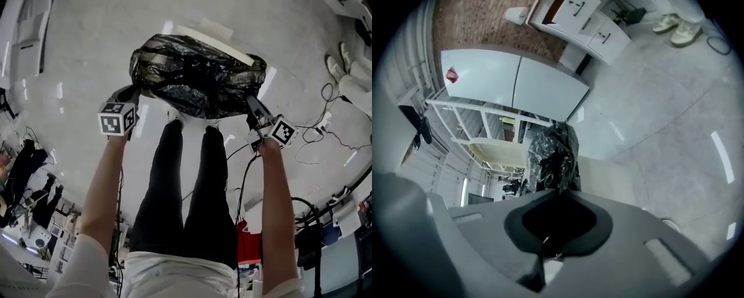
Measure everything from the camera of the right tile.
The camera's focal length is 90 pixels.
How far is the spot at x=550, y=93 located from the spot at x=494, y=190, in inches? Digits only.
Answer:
263.9
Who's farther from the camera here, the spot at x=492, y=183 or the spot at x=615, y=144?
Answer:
spot at x=492, y=183
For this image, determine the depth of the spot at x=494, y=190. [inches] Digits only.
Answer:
184.2
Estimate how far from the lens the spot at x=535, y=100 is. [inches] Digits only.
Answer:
31.5
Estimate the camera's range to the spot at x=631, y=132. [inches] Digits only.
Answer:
16.0
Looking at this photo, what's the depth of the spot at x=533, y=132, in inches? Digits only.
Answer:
43.5
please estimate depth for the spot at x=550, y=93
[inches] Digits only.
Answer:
29.7
